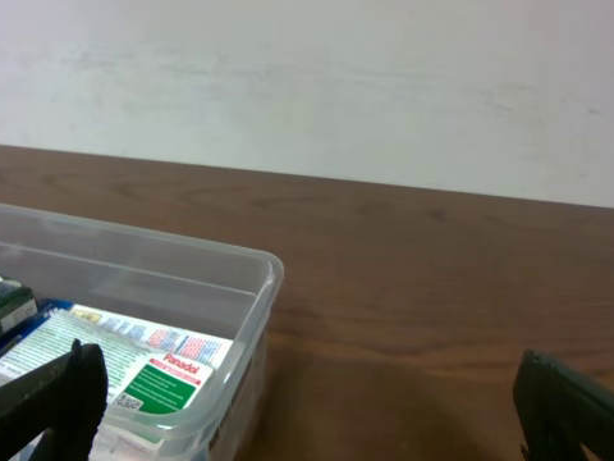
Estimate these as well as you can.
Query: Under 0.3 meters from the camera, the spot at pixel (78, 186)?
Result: No
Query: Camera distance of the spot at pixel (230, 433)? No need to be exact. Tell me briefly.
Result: About 0.23 meters from the camera.
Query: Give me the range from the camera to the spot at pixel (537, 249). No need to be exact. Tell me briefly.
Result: Roughly 0.47 meters.
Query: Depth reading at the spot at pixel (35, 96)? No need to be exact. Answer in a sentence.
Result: I'd estimate 0.63 meters.
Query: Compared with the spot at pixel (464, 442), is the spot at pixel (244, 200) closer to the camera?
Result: No
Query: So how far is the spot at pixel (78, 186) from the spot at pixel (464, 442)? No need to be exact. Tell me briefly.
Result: Straight line: 0.54 meters.
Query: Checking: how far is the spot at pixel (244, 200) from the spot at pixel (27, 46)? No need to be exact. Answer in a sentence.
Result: That's roughly 0.40 meters.
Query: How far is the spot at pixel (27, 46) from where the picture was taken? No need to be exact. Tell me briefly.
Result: Maybe 0.59 meters.
